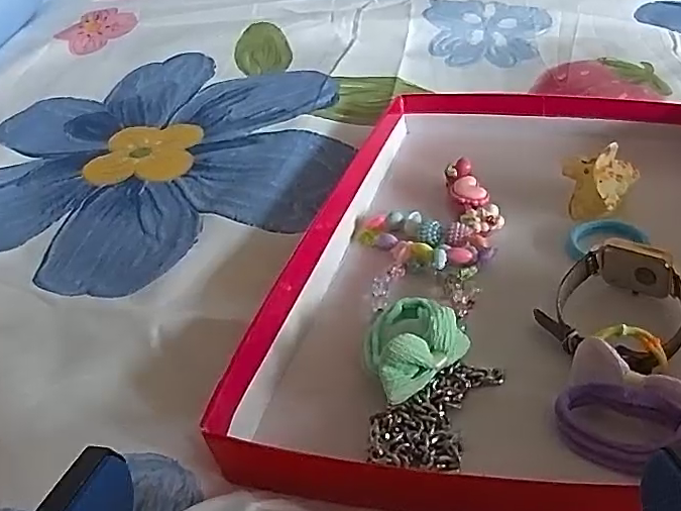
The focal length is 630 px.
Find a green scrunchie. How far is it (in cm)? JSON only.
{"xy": [395, 363], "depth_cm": 21.9}
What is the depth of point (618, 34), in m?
0.51
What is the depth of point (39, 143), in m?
0.39
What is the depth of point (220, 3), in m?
0.54
